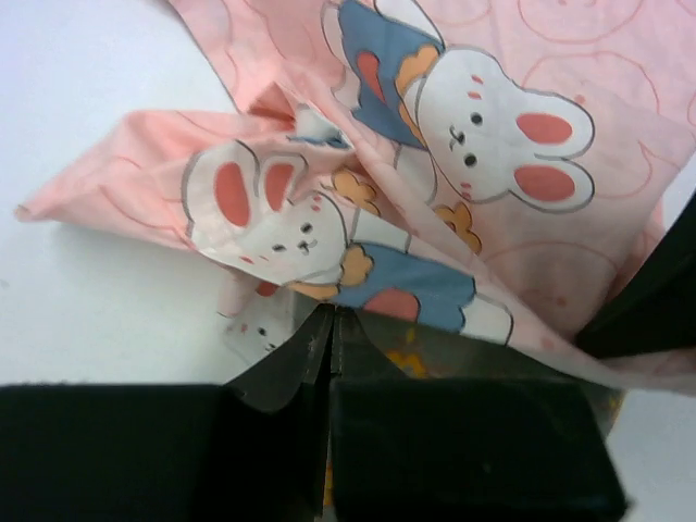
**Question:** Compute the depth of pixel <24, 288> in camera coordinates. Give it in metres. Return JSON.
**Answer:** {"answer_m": 0.234}

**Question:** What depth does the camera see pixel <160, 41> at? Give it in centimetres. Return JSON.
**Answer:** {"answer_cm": 23.2}

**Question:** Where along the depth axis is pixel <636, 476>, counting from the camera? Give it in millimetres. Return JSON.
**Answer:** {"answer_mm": 230}

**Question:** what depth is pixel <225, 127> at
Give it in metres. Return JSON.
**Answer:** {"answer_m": 0.208}

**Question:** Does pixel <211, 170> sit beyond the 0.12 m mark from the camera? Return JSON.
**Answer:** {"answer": true}

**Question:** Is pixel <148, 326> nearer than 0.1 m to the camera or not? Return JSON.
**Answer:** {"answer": false}

